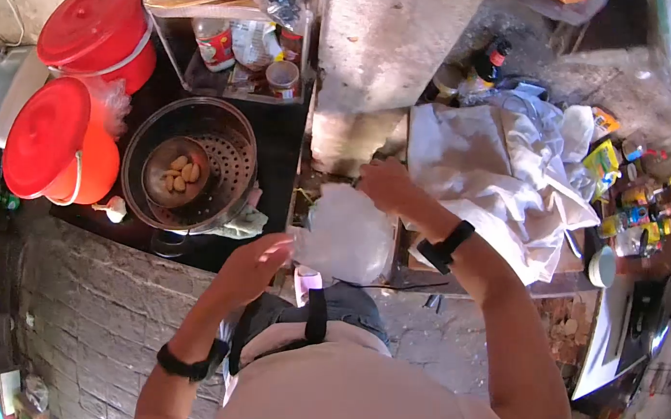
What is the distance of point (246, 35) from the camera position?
1.794ft

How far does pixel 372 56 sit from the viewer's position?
0.539m

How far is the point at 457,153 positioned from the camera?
0.688 m

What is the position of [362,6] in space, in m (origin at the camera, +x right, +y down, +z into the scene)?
(0.056, -0.336, 0.418)

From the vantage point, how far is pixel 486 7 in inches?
17.72

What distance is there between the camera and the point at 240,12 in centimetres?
36.7

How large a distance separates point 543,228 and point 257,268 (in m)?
0.682

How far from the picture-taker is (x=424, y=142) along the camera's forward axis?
2.271 ft

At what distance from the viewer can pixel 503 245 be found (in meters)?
0.602

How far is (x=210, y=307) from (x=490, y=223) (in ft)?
1.854

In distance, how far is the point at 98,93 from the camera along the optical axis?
0.414 m

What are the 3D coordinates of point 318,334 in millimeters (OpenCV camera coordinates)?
(-21, 189, 421)

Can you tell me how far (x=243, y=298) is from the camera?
0.367 metres

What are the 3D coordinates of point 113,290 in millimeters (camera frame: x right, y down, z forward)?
(-1038, 432, 1105)
